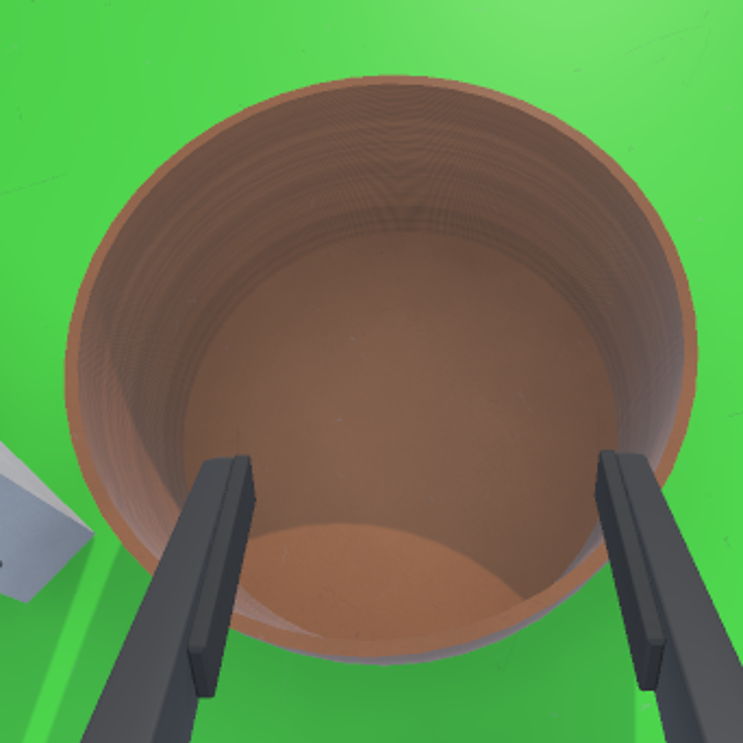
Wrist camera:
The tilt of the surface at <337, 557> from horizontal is 0 degrees.
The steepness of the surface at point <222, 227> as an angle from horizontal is 85 degrees.
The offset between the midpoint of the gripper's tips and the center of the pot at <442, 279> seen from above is 4 cm.
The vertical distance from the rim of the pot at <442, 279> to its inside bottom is 6 cm.
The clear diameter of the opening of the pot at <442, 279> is 12 cm.
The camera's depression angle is 67 degrees.
